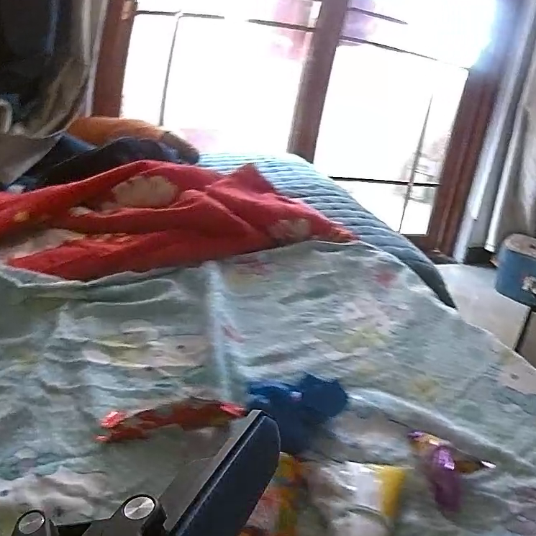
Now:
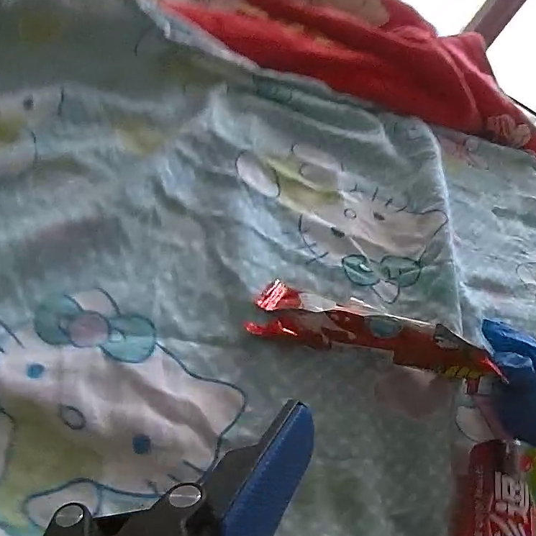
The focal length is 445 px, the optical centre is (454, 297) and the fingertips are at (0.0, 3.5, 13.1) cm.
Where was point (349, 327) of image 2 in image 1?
[148, 419]
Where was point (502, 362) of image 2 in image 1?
[239, 406]
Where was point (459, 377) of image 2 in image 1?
[219, 425]
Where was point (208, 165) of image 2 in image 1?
[66, 359]
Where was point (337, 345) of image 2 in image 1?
[148, 431]
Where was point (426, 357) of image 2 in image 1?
[196, 419]
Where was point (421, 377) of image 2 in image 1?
[205, 434]
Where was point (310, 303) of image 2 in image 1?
[130, 415]
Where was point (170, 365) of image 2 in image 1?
[68, 471]
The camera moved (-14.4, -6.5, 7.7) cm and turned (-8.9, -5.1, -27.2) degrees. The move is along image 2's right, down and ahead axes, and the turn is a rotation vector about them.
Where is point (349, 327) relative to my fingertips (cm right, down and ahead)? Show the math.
Match in image 1: (148, 419)
Lens distortion: too large to triangulate
Estimated depth ≈ 17.8 cm
Right of the camera = (x - centre x) * depth / focal length = (349 - 454) * 17.8 / 445 = -4.2 cm
Down from the camera = (y - centre y) * depth / focal length = (327 - 297) * 17.8 / 445 = 1.2 cm
Offset = (right, down, depth) - fingertips = (-4.2, 1.2, 17.8) - (0.0, 3.5, 13.1) = (-4.2, -2.3, 4.7) cm
Between the fingers? no
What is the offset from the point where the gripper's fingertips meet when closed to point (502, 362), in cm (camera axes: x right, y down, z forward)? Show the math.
Match in image 1: (239, 406)
Lens distortion: too large to triangulate
Estimated depth ≈ 20.7 cm
Right of the camera = (x - centre x) * depth / focal length = (502 - 454) * 20.7 / 445 = 2.2 cm
Down from the camera = (y - centre y) * depth / focal length = (362 - 297) * 20.7 / 445 = 3.0 cm
Offset = (right, down, depth) - fingertips = (2.2, 3.0, 20.7) - (0.0, 3.5, 13.1) = (2.2, -0.5, 7.6) cm
Between the fingers? no
